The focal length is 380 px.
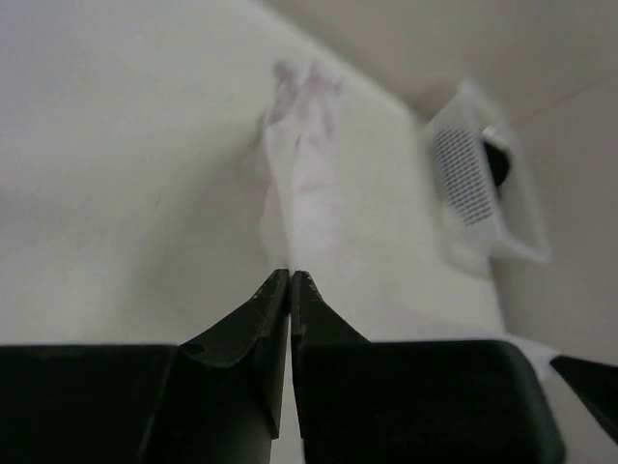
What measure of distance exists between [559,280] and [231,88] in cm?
72.0

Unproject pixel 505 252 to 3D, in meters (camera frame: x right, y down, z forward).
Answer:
(0.419, 0.032, 0.769)

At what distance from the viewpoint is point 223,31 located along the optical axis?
456 mm

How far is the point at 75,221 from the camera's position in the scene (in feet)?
0.928

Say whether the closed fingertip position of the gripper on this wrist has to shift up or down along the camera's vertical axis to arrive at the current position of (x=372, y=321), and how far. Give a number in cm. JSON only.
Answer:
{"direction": "down", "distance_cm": 8.9}

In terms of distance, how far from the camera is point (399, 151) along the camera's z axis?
662 millimetres

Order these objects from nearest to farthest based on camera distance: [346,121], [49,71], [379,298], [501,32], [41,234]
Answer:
[41,234]
[49,71]
[379,298]
[346,121]
[501,32]

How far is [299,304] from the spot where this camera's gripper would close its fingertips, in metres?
0.045

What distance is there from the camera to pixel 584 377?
1.018ft

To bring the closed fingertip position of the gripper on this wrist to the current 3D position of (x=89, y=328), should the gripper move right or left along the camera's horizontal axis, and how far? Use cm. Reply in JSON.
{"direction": "left", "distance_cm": 14.7}

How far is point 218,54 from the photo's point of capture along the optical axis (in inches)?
17.27

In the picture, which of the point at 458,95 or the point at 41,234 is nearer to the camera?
the point at 41,234

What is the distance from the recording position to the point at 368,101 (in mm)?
644

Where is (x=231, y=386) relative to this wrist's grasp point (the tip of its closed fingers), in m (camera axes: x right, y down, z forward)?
(-0.004, 0.002, -0.103)

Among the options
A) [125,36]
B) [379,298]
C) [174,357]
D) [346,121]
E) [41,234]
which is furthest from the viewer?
[346,121]

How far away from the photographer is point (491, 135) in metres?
0.822

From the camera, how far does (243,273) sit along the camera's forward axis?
0.370 metres

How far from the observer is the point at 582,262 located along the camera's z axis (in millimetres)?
721

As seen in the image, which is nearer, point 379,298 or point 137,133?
point 137,133

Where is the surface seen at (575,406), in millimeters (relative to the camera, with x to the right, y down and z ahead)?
(496, 307, 676)

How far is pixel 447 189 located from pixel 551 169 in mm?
268

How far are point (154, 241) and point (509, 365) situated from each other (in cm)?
32.1

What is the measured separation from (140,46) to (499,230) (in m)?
0.580

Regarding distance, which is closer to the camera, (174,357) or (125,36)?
(174,357)

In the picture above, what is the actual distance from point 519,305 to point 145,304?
2.515ft

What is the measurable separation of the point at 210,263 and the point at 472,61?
0.651 m

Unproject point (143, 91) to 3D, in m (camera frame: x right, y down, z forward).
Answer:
(-0.151, -0.139, 0.356)
